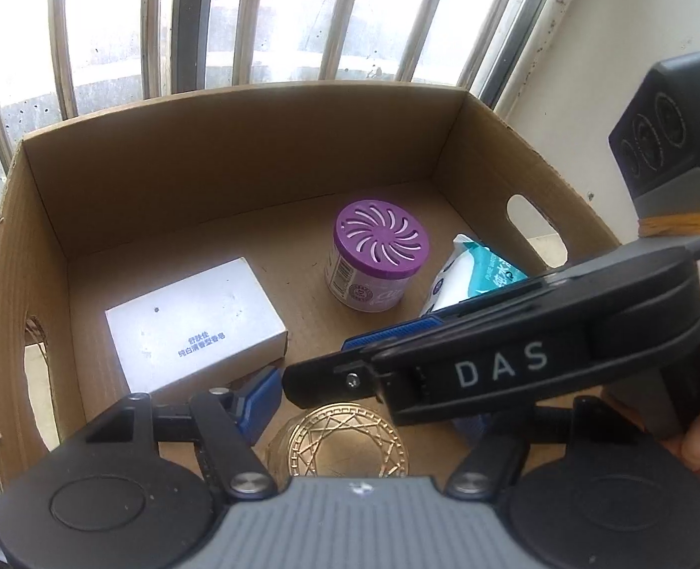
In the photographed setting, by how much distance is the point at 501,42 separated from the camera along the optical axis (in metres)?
0.50

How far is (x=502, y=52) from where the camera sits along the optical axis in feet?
1.65

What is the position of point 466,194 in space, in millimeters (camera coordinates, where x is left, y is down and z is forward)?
(-106, -82, 332)

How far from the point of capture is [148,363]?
0.17 meters

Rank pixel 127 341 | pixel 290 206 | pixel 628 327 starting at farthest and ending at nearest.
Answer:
1. pixel 290 206
2. pixel 127 341
3. pixel 628 327

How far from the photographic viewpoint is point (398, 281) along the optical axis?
0.22 metres

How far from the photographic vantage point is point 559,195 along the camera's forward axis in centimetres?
25.5

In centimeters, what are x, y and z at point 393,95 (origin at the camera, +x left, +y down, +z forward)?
(-3.5, -15.2, 28.2)

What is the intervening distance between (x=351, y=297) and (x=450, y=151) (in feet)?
0.62

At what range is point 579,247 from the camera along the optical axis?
0.822 feet

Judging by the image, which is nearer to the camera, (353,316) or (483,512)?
(483,512)

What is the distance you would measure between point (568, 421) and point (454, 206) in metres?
0.29

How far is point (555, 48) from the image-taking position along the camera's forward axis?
1.625 ft

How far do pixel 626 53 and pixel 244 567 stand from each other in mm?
714

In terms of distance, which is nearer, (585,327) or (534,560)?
(534,560)

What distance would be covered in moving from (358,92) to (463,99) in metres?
0.11

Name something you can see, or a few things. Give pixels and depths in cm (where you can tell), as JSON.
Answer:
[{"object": "teal wipes pack", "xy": [478, 275], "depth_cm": 22.5}, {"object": "white carton", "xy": [193, 321], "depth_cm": 18.6}, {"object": "gold patterned lid", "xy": [338, 441]}, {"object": "purple-lidded air freshener", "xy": [381, 250], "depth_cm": 21.9}, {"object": "cardboard box", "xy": [258, 95]}]

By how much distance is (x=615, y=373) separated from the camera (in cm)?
6.2
